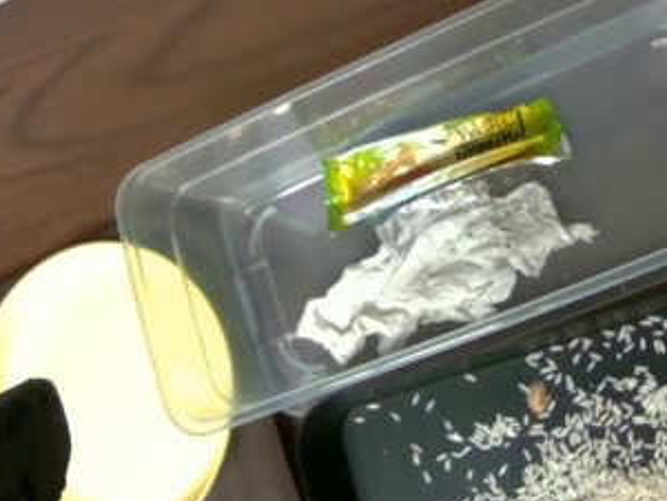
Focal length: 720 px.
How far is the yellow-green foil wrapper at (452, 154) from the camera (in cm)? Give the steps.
Physical span ≈ 13.4 cm
Endpoints: (326, 195), (559, 121)
Span in the image = √((559 - 326)² + (195 - 121)²) = 244 px
Distance = focal length × physical span / span in the image = 720 × 13.4 / 244 = 39.5 cm
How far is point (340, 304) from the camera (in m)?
0.390
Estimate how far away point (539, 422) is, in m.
0.375
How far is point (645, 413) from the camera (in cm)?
36.2
